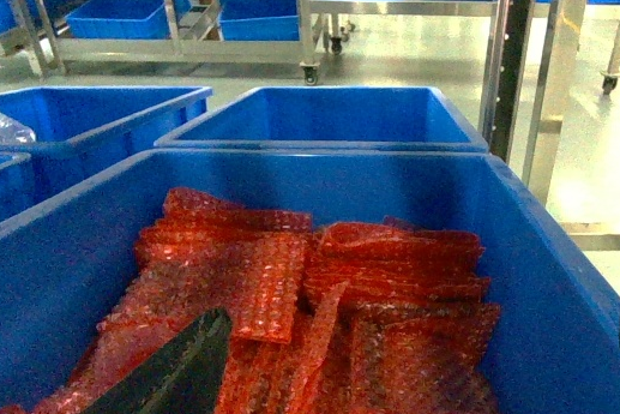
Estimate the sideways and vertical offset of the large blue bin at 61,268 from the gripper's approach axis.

The sideways and vertical offset from the gripper's axis to the large blue bin at 61,268 is 22.6 cm left and 12.1 cm down.

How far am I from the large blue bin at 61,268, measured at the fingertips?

Distance from the claw tips to the large blue bin at 61,268 is estimated at 31.6 cm.

